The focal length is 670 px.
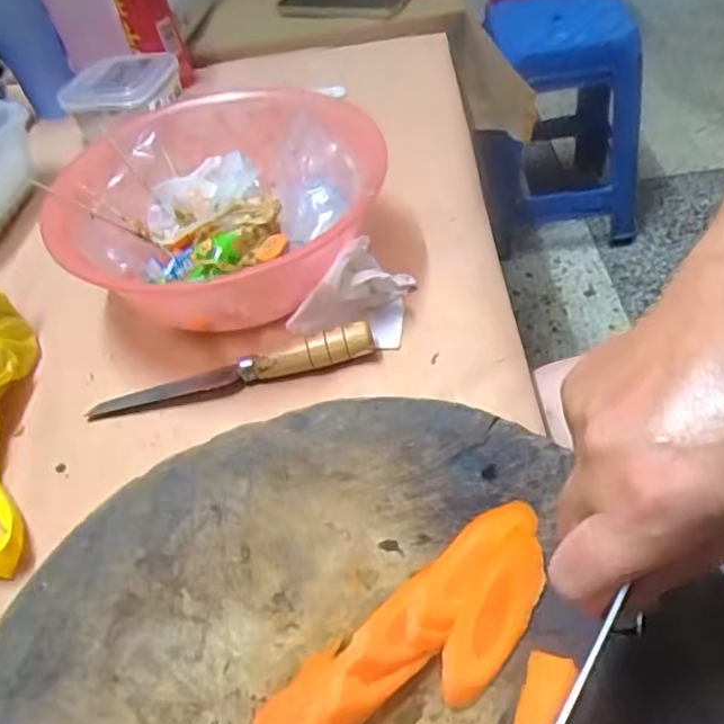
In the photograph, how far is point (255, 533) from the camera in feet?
1.168

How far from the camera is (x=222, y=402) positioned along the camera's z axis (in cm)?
46.7

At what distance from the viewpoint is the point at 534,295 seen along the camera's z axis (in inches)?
59.59

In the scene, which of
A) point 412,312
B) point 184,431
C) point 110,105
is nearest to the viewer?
point 184,431

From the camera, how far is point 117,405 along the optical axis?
1.547 ft

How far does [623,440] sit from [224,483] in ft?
0.768

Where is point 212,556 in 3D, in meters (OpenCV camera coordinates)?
(-0.078, 0.101, 0.349)

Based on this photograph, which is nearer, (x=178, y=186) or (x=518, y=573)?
(x=518, y=573)

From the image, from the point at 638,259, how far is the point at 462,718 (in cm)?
147.8

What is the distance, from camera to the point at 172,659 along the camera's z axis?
1.040 ft

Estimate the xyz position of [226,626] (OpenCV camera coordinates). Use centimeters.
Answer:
(-6.5, 12.8, 32.4)

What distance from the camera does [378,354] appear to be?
0.478 metres

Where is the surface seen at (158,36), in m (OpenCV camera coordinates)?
(-0.227, -0.362, 0.749)

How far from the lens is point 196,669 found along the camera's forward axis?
0.313 m

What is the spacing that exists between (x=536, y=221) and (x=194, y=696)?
1418mm

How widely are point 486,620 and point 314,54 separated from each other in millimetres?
756

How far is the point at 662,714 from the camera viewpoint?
27.6 cm

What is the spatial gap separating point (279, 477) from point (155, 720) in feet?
0.423

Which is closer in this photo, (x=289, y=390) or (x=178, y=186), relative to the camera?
(x=289, y=390)

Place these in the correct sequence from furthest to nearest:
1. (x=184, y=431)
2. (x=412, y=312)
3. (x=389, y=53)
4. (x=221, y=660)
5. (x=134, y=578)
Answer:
(x=389, y=53), (x=412, y=312), (x=184, y=431), (x=134, y=578), (x=221, y=660)

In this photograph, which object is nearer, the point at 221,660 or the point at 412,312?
the point at 221,660

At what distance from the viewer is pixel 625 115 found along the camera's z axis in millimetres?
1452
